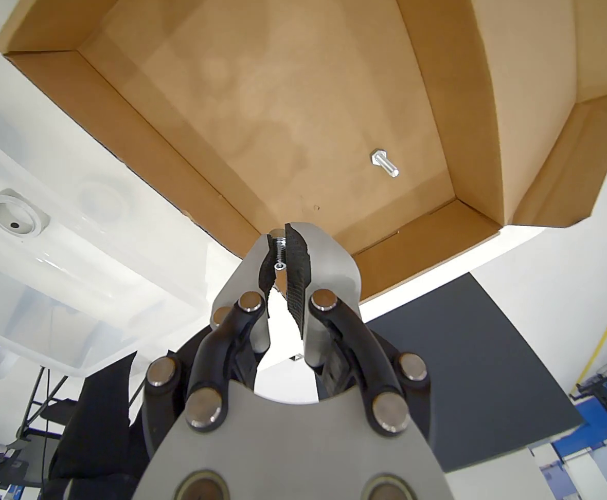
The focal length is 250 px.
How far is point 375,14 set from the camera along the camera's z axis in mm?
162

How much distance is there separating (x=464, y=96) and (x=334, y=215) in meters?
0.152

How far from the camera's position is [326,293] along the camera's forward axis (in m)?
0.089

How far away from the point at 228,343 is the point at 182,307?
0.578 ft

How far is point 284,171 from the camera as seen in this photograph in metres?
0.232

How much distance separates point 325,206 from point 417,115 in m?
0.119

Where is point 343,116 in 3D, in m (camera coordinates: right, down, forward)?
(0.033, -0.114, 0.206)

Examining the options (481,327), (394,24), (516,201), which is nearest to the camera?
(394,24)

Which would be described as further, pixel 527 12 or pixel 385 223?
pixel 385 223

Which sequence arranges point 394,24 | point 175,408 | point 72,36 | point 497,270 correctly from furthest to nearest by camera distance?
point 497,270
point 394,24
point 72,36
point 175,408

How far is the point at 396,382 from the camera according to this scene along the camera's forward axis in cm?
6.5

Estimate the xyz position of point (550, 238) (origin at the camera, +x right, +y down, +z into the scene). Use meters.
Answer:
(1.556, -0.067, 1.472)

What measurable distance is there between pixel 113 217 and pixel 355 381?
0.908 ft

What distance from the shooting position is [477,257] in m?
0.349

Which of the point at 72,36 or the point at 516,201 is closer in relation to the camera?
the point at 72,36

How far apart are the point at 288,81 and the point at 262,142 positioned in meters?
0.052

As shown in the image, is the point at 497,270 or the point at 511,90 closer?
the point at 511,90

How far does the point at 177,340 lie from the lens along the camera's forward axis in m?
0.391

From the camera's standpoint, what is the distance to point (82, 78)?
14.7cm

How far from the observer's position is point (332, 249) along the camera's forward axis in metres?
0.106

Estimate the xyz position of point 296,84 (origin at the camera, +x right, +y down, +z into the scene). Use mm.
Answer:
(-7, -130, 187)

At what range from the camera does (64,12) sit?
113mm

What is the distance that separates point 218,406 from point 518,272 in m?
2.214
